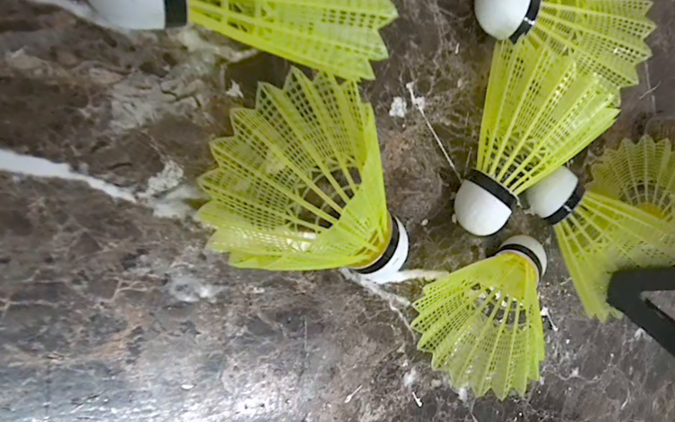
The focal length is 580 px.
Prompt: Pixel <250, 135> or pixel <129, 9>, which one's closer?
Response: pixel <129, 9>

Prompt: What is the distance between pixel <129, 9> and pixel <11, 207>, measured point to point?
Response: 0.059 m

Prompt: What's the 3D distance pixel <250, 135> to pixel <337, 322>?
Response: 0.080 m

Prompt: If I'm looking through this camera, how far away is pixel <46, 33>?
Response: 0.173 m

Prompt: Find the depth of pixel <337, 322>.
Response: 0.240 m

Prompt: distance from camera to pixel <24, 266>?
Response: 0.173 m

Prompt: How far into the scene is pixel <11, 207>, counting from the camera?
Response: 0.171 m

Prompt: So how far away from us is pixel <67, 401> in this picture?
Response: 0.181 m

